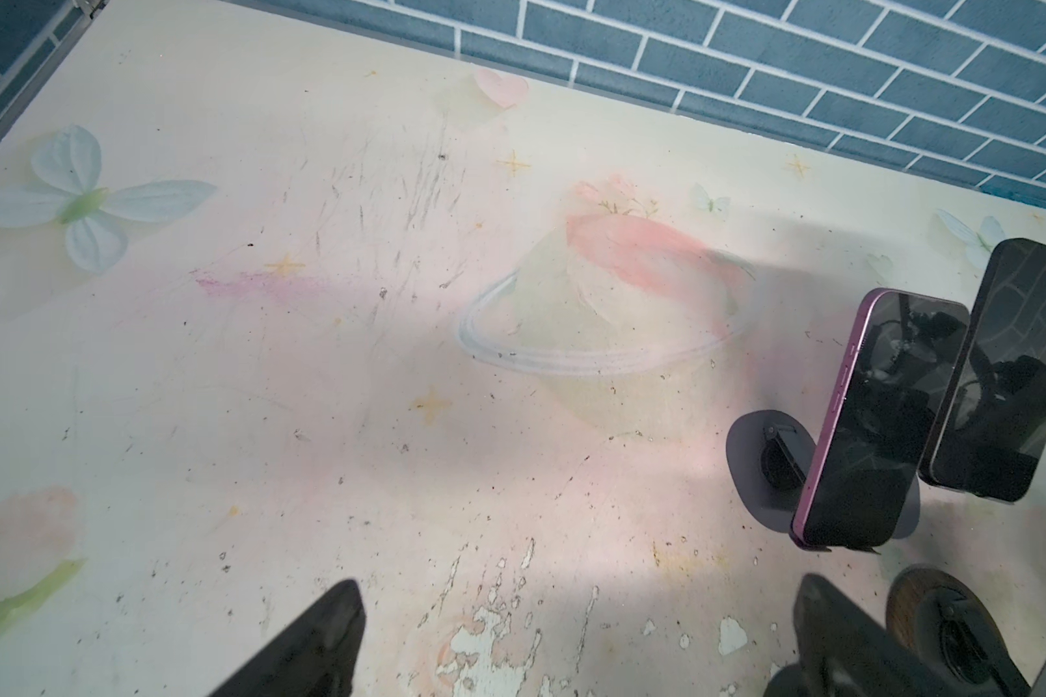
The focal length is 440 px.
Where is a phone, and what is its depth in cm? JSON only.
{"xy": [907, 337], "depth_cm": 24.3}
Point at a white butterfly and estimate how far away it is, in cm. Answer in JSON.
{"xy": [976, 240], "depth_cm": 53.2}
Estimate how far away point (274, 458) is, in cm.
25.4
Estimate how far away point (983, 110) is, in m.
0.535
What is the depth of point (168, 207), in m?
0.303
